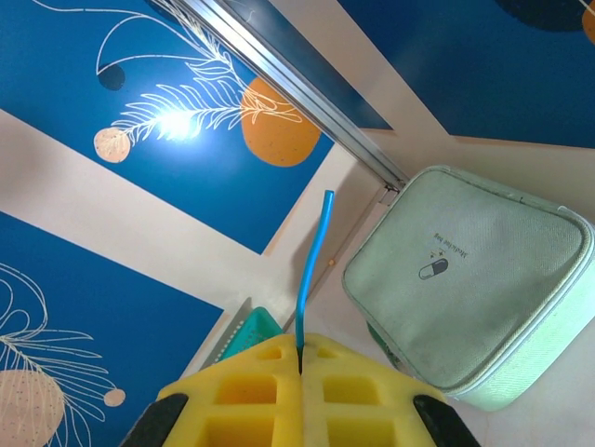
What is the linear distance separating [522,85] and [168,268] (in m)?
0.55

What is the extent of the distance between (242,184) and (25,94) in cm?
32.3

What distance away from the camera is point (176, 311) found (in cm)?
64.7

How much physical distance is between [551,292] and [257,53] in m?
0.49

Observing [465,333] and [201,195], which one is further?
[201,195]

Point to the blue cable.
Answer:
(315, 252)

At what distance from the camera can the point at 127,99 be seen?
526mm

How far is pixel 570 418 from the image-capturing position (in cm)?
34.3

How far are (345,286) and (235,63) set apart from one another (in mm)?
383

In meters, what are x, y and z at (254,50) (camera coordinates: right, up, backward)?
(-0.063, 0.263, -0.554)

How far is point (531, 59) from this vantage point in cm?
27.8

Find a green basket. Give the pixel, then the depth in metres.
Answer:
[253, 328], 0.649 metres

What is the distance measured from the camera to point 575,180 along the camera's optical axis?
0.38 meters

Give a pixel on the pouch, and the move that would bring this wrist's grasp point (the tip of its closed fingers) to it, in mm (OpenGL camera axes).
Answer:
(483, 290), offset (193, -35, -282)

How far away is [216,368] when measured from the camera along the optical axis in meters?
0.07

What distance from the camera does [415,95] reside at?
1.412ft

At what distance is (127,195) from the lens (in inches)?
22.12

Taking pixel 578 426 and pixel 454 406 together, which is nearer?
pixel 578 426

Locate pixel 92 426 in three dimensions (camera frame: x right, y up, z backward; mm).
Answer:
(-361, -361, -642)

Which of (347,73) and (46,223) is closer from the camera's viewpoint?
(347,73)
